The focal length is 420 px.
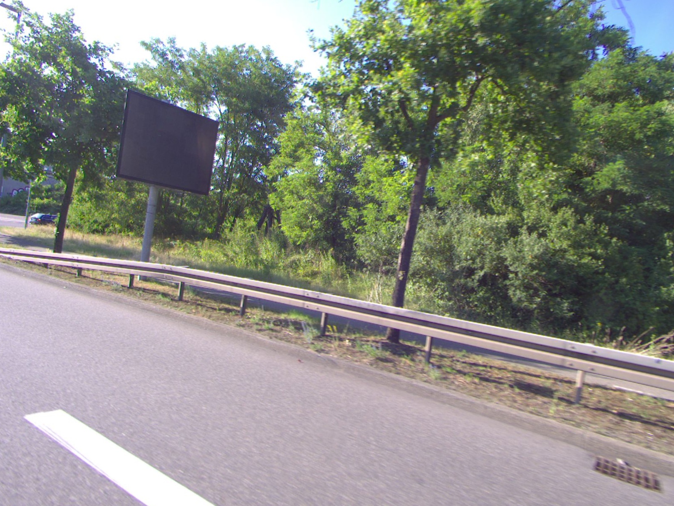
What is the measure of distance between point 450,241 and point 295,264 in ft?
27.7

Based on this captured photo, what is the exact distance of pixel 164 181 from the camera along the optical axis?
11.5 m

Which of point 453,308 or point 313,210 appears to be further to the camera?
point 313,210

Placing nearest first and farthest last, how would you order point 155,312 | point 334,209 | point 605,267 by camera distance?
point 155,312 < point 605,267 < point 334,209

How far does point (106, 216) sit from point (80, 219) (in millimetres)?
11172

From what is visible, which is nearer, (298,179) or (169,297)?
(169,297)

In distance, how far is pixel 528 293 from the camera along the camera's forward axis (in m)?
9.61

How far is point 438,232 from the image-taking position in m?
12.1

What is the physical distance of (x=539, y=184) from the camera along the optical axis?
7.44 metres

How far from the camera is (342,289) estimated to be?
1528cm

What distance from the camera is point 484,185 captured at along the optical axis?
1492 cm

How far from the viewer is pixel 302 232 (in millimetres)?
19824

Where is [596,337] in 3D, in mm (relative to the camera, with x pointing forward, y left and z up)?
(9181, -5977, -1876)

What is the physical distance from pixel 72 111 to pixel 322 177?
10.6 metres

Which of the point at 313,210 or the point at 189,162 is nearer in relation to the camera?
the point at 189,162

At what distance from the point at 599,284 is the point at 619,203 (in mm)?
4059

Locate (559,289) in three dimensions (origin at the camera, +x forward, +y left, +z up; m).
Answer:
(9.98, -5.53, -0.87)

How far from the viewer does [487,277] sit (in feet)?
38.2

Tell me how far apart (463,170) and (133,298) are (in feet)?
24.2

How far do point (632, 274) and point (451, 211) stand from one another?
510 cm

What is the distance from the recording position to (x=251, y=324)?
760 cm

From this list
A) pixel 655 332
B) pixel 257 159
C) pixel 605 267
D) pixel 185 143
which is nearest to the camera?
pixel 655 332

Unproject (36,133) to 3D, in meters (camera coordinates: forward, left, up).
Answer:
(12.92, 8.82, 3.36)
